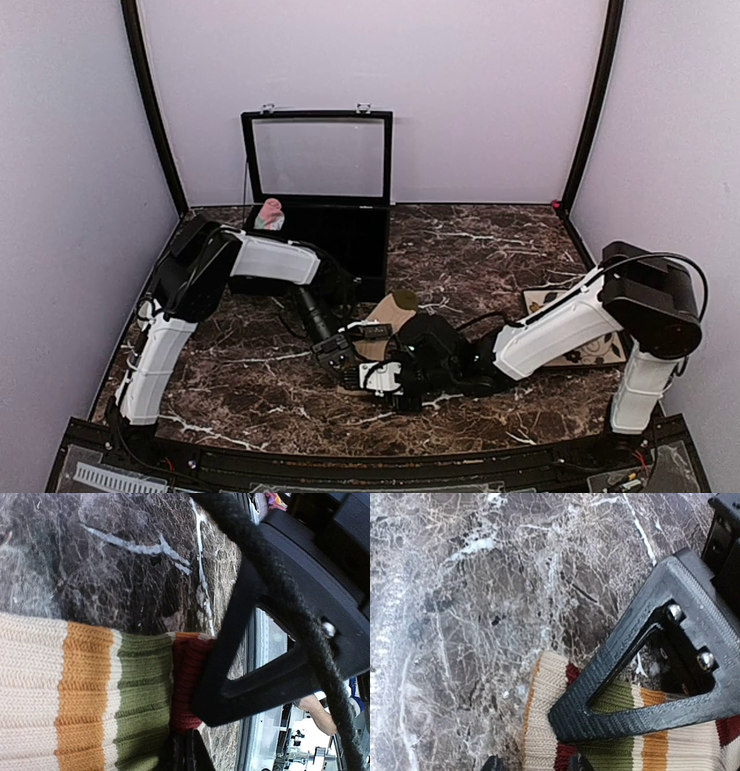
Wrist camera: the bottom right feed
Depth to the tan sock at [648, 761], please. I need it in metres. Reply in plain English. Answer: I'd estimate 0.118 meters.
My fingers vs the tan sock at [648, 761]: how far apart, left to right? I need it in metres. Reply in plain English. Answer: Around 0.058 meters right.
